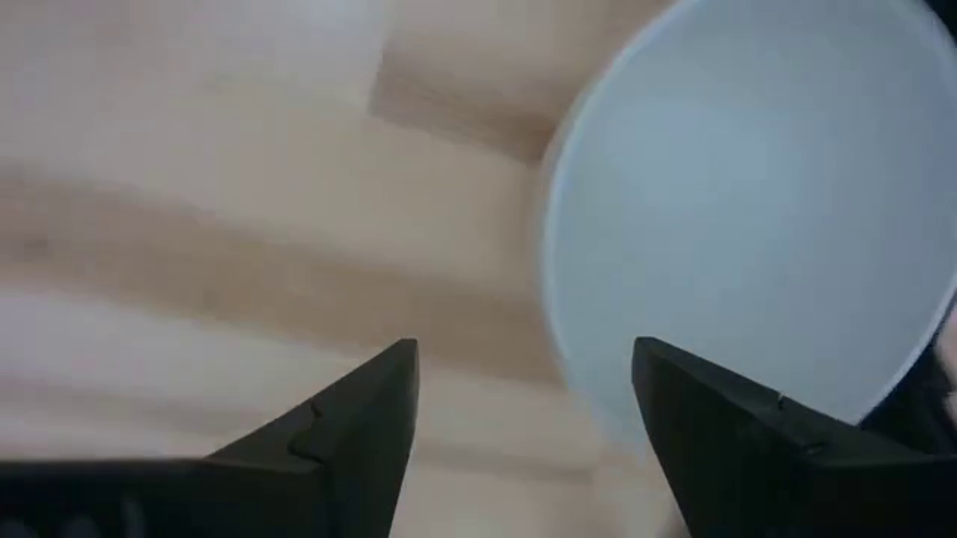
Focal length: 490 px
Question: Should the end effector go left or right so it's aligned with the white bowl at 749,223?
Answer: right

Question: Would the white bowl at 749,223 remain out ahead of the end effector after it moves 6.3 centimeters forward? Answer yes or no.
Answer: yes

